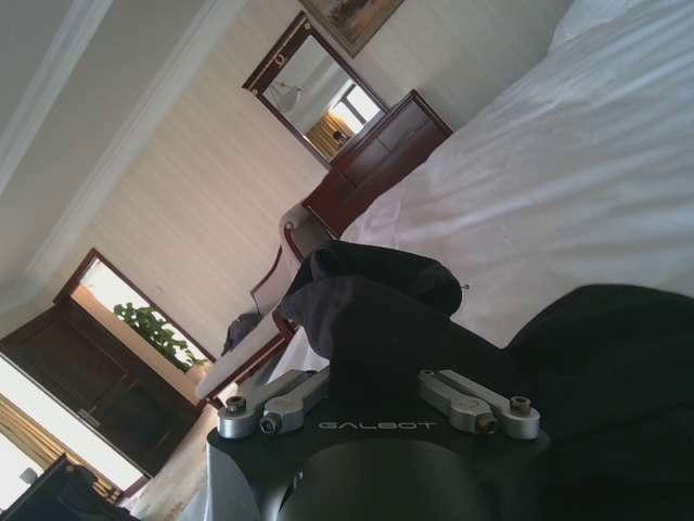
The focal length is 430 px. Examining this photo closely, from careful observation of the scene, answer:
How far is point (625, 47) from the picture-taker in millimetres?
655

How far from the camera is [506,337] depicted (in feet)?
1.096

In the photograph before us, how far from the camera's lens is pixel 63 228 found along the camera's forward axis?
4.138 metres

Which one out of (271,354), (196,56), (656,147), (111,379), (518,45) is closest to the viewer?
(656,147)

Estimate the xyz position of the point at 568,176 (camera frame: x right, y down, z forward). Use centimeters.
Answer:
(25.6, -9.9, 47.7)

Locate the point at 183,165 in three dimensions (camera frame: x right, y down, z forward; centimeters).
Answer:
(-143.4, -89.1, 383.3)

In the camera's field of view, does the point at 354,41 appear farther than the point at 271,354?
No

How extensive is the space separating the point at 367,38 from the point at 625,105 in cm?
310.7

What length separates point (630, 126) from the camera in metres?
0.457

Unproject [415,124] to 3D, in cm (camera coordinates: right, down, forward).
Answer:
(51.2, -96.7, 293.6)

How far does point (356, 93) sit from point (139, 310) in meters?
3.524

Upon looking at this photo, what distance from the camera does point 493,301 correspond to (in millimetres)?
393

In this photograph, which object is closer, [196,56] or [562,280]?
[562,280]

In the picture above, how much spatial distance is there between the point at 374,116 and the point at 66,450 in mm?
4344

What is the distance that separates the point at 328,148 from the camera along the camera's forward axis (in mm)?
3517

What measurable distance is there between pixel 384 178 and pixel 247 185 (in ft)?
4.394

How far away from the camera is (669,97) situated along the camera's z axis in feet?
1.438

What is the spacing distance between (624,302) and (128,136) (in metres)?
4.222

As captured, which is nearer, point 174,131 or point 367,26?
point 367,26

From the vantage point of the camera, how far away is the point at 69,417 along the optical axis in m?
4.079

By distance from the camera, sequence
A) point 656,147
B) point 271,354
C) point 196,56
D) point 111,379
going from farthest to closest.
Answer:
1. point 111,379
2. point 271,354
3. point 196,56
4. point 656,147

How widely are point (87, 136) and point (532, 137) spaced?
11.989ft

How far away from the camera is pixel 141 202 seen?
403.4 cm
